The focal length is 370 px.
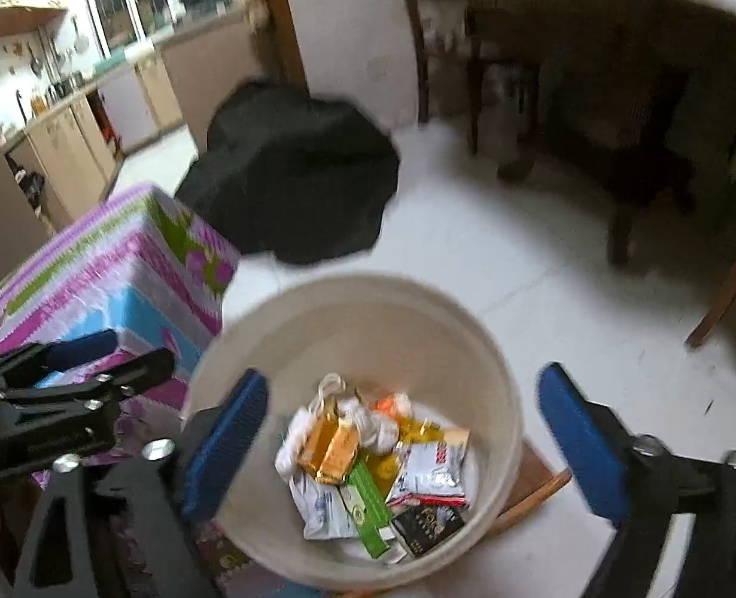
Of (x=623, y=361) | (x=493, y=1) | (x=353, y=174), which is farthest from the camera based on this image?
(x=353, y=174)

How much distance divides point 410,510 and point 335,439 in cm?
10.3

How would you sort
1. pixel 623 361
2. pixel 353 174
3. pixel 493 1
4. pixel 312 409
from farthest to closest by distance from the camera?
1. pixel 353 174
2. pixel 623 361
3. pixel 493 1
4. pixel 312 409

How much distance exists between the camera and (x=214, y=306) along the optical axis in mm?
630

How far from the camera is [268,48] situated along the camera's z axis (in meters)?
1.362

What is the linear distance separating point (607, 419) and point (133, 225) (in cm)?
52.8

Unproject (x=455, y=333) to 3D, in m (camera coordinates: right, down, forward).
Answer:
(0.068, 0.028, 0.283)

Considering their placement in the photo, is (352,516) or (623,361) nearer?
(352,516)

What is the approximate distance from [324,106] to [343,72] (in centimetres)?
26.2

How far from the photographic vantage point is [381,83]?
4.716ft

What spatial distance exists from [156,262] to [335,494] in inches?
13.90

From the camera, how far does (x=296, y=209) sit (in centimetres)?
109.1

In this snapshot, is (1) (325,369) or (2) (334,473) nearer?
(2) (334,473)

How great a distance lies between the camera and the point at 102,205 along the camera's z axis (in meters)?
0.519

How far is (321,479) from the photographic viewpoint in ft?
1.078

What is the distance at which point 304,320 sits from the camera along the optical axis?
1.090ft

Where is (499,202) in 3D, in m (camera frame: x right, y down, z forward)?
(0.418, -0.309, 1.098)

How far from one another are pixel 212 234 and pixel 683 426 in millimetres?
1004

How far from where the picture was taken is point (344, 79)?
4.476 feet

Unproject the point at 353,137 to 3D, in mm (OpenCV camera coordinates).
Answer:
(-59, -550, 1178)

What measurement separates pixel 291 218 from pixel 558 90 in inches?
44.45

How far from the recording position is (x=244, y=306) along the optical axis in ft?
3.370
